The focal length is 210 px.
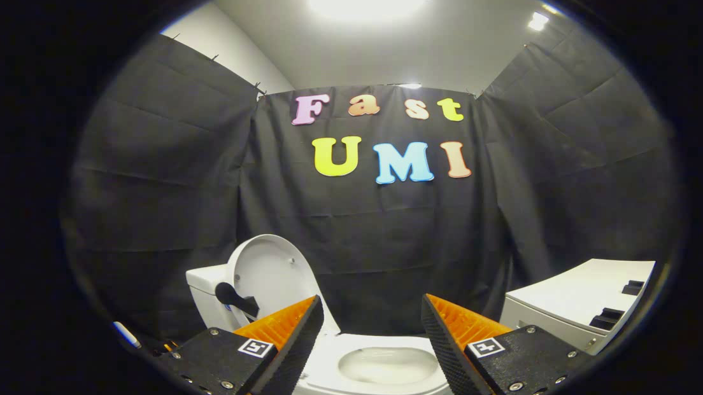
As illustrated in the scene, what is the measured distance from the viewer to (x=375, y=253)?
1.12m

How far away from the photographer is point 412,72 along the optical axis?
87.12 inches

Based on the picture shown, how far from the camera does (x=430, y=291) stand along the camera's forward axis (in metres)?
1.04

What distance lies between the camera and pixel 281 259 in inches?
20.80

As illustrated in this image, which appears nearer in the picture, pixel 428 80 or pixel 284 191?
pixel 284 191

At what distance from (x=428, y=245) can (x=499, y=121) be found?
1.12m

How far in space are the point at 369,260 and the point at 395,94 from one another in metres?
1.49

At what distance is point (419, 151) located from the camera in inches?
52.25

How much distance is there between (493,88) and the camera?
3.670 ft

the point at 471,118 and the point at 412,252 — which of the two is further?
the point at 471,118

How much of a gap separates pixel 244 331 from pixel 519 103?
1603 millimetres

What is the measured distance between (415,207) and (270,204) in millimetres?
889

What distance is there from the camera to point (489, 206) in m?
1.14

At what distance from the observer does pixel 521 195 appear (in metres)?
0.93

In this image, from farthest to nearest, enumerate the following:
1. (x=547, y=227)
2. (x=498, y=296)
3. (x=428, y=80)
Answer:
(x=428, y=80)
(x=498, y=296)
(x=547, y=227)

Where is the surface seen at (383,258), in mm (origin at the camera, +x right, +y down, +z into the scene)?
(175, 391, 1108)

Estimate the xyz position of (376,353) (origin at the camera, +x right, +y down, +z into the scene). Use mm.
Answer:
(49, 498, 423)
